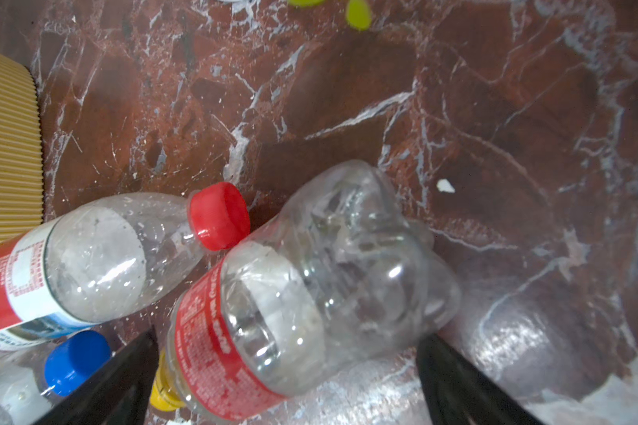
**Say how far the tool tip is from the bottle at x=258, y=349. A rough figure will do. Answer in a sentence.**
I'd put it at 0.01 metres.

